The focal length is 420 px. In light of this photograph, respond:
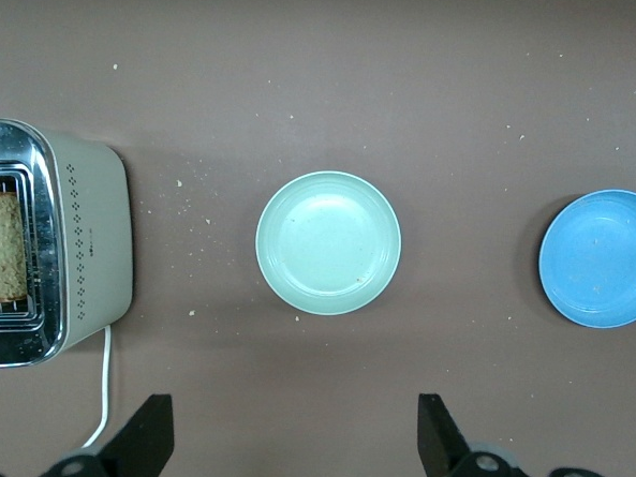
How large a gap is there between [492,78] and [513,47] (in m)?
0.05

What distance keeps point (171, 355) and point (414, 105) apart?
496 millimetres

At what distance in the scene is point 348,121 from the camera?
1.888 feet

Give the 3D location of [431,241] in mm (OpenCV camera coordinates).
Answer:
(162, 5, 590)

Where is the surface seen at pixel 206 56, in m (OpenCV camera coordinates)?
(-0.151, -0.247, 0.566)

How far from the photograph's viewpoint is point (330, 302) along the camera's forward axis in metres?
0.58

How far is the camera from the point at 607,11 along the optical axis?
1.854 ft

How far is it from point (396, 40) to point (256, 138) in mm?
233

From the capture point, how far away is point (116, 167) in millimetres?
540

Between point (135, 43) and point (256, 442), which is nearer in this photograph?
point (135, 43)

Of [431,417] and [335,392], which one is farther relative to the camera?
[335,392]

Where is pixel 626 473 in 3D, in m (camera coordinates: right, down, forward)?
(0.475, 0.361, 0.623)

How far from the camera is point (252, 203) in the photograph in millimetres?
584

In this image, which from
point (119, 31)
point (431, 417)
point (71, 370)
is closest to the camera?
point (431, 417)

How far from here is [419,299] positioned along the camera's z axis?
597 millimetres

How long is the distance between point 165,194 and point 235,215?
10.1 cm

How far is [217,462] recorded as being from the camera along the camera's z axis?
0.62m

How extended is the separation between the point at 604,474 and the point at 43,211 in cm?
83.7

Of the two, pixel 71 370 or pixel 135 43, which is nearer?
pixel 135 43

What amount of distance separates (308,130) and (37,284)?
0.37 meters

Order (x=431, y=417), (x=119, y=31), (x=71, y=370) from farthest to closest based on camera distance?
(x=71, y=370) > (x=119, y=31) > (x=431, y=417)

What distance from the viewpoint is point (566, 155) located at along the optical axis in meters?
0.58

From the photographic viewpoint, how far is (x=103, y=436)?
0.61 metres
